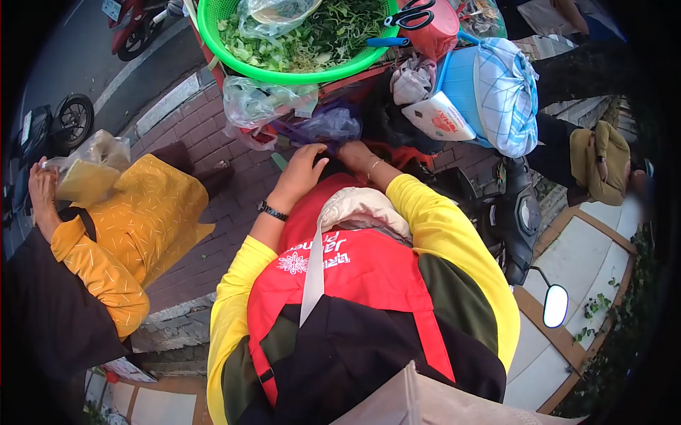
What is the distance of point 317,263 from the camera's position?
27.7 centimetres

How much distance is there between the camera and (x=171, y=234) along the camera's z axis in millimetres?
498

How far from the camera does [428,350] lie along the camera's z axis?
0.500 feet

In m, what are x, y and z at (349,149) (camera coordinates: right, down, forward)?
(0.034, -0.157, 0.545)

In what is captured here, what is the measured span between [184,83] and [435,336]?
1581mm

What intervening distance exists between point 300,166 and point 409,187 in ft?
0.75

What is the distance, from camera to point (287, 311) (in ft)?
0.74

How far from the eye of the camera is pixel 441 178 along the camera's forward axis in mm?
959

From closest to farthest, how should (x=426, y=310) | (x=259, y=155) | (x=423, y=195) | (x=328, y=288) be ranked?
(x=426, y=310) → (x=328, y=288) → (x=423, y=195) → (x=259, y=155)

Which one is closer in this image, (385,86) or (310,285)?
(310,285)

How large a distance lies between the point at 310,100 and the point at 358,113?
0.28 metres

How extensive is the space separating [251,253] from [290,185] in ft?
0.48

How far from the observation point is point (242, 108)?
0.31 metres

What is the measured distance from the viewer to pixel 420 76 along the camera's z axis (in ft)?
1.28

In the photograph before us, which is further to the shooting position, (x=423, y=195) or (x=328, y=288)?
(x=423, y=195)

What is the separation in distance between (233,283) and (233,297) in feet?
0.11

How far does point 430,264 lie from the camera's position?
235 mm

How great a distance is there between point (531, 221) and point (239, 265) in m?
0.78

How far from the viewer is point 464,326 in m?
0.15

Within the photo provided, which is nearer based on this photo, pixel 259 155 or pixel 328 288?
pixel 328 288

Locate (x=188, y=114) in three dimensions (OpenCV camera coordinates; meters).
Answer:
(-0.914, -0.598, 1.016)

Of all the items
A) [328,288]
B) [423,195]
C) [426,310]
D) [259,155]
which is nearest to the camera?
[426,310]

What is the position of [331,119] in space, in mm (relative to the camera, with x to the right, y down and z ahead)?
(-15, -264, 594)
